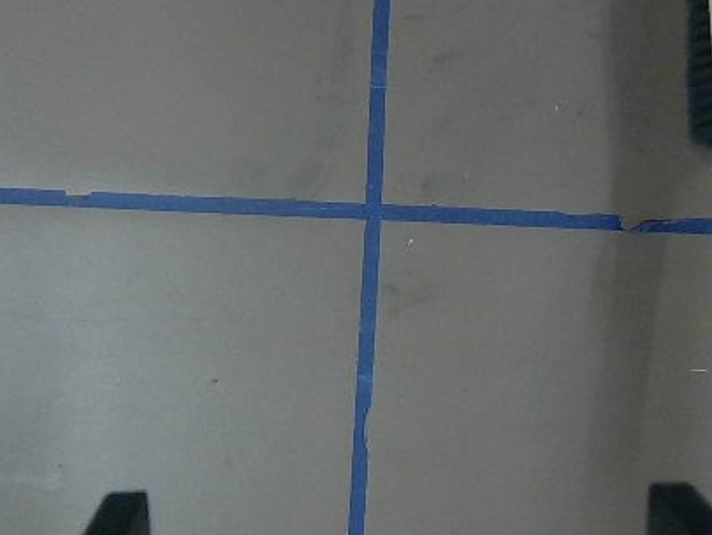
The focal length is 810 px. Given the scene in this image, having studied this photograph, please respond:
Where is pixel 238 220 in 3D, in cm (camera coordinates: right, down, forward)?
(-7.3, -2.9, 50.2)

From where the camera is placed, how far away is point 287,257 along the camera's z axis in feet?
1.657

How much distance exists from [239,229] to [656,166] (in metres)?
0.261

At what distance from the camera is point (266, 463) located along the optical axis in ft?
1.700

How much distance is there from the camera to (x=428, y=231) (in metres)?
0.505

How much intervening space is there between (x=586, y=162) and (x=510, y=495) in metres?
0.213

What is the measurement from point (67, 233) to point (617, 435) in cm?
36.6

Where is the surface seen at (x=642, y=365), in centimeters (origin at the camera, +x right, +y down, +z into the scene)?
(17.9, 6.1, 51.7)

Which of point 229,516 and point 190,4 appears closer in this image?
point 190,4

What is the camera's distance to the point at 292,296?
508mm

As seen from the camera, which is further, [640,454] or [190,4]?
[640,454]

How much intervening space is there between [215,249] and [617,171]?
0.254 metres

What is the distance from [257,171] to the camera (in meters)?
0.499

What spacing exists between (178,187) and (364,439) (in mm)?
195

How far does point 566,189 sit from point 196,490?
0.977ft

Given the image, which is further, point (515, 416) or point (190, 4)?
point (515, 416)

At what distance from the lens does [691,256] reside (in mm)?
511

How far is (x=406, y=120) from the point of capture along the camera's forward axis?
49.8 centimetres

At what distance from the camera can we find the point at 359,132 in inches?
19.61

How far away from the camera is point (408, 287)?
509 millimetres

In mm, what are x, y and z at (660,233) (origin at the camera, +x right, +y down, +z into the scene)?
(189, -22, 509)
